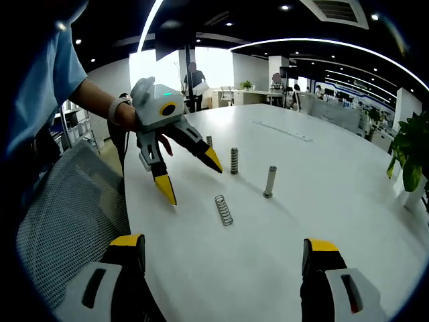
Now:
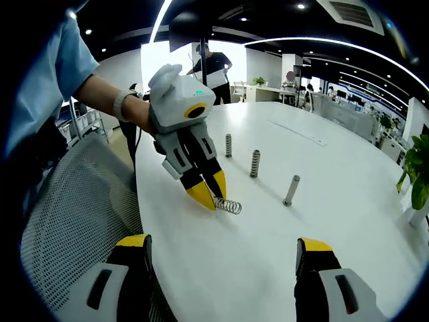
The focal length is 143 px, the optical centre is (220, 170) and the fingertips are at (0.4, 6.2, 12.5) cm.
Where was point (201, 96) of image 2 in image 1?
[169, 96]
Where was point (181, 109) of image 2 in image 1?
[154, 109]
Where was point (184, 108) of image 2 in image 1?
[157, 107]
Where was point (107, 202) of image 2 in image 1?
[98, 205]
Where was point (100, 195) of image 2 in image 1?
[92, 199]
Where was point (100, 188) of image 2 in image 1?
[92, 192]
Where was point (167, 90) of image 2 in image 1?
[143, 97]
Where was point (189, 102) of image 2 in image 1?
[160, 102]
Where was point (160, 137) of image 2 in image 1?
[140, 135]
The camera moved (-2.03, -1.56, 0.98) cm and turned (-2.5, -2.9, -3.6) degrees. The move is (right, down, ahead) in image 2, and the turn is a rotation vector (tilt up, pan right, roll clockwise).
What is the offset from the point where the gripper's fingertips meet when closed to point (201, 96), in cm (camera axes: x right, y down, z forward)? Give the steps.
Match in image 1: (169, 96)
Lens distortion: too large to triangulate
Depth ≈ 14.0 cm
Right of the camera ≈ -2.1 cm
Down from the camera ≈ -8.2 cm
From the fingertips = (right, down, depth) − fingertips = (-2.1, -8.2, 14.0) − (0.4, 6.2, 12.5) = (-2.5, -14.4, 1.5) cm
Would closing now pinch that exact spot? no
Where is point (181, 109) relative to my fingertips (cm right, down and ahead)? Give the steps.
Match in image 1: (154, 109)
Lens distortion: too large to triangulate
Depth ≈ 13.8 cm
Right of the camera ≈ -4.2 cm
Down from the camera ≈ -6.5 cm
From the fingertips = (right, down, depth) − fingertips = (-4.2, -6.5, 13.8) − (0.4, 6.2, 12.5) = (-4.6, -12.7, 1.3) cm
Would closing now pinch that exact spot? no
